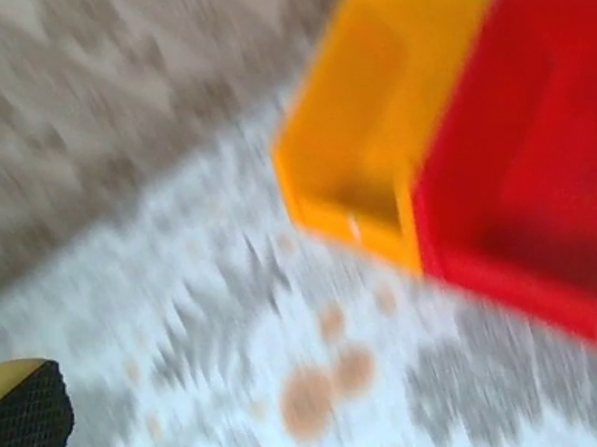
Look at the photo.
hand lateral shift for the red container seen at x=566, y=136 ... Right: 135 millimeters.
range to the yellow-orange container seen at x=358, y=130 from gripper tips ... 371 millimeters.
the red container seen at x=566, y=136 distance from lens ... 379 millimeters.
